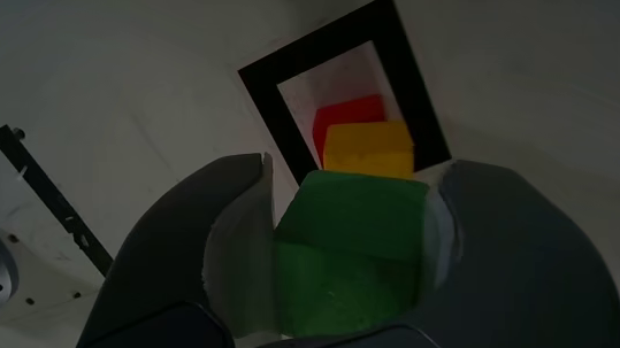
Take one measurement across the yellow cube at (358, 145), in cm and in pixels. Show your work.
Actual span ≈ 4.0 cm
Edges: (325, 142), (412, 151)
Apparent span = √((412 - 325)² + (151 - 142)²) = 87 px
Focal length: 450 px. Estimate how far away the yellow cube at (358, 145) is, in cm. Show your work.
Distance from the camera = focal length · actual span / apparent span = 450 · 4.0 / 87 = 20.7 cm
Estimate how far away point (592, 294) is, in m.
0.064
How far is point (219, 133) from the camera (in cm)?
29.7
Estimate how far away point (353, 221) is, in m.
0.115
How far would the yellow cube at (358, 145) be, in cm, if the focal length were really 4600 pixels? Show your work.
Distance from the camera = focal length · actual span / apparent span = 4600 · 4.0 / 87 = 211.5 cm
